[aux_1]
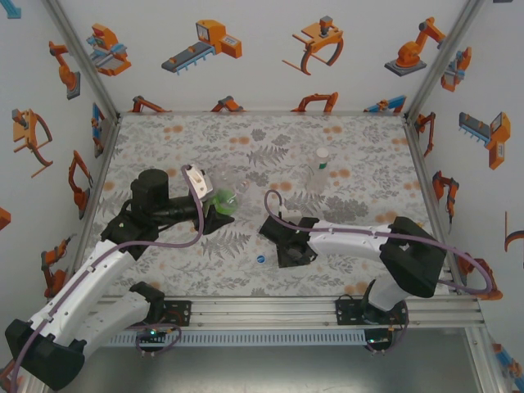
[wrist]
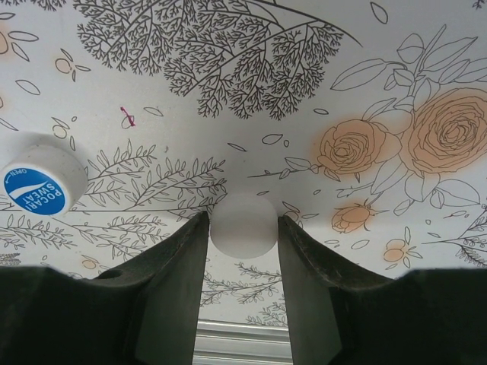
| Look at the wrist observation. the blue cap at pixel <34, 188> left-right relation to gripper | left |
